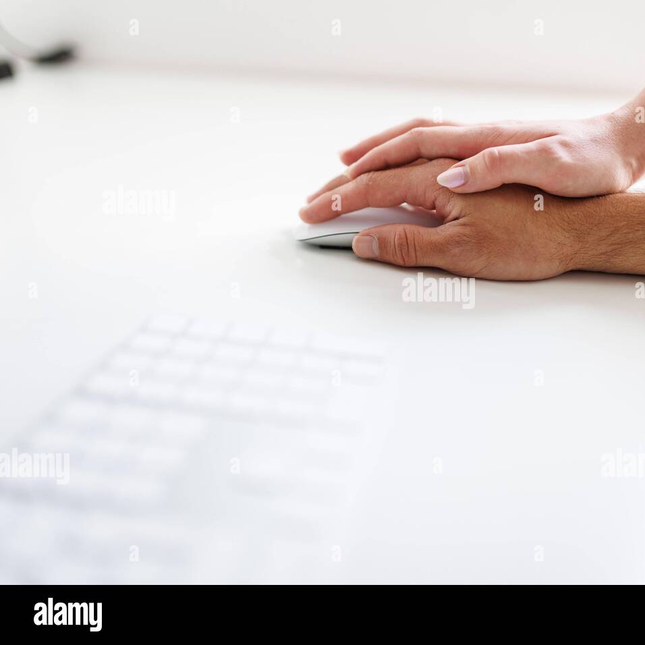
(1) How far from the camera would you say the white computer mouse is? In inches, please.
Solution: 24 inches
